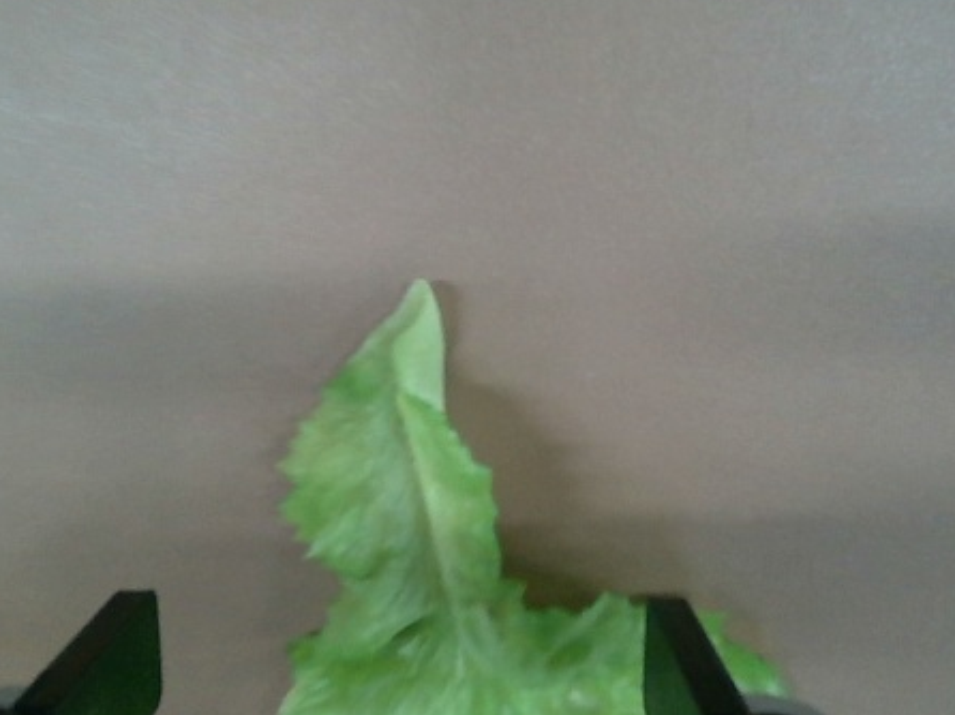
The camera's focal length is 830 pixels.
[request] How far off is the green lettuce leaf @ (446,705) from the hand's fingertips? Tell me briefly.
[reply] The straight-line distance between the gripper tips and the green lettuce leaf @ (446,705) is 52 millimeters.
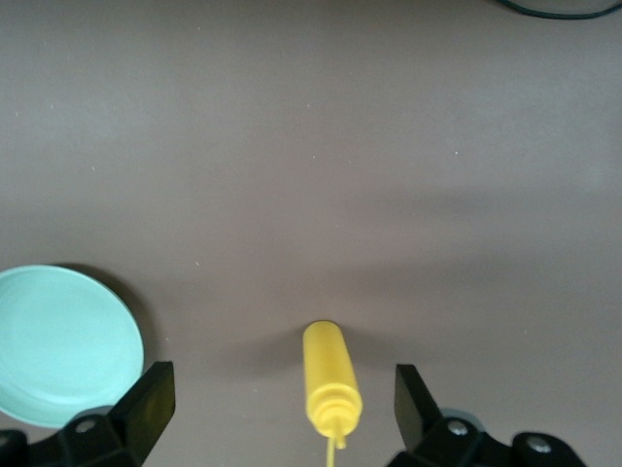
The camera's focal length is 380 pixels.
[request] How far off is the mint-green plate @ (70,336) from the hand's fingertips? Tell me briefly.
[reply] The straight-line distance between the gripper tips and the mint-green plate @ (70,336) is 393 millimeters.
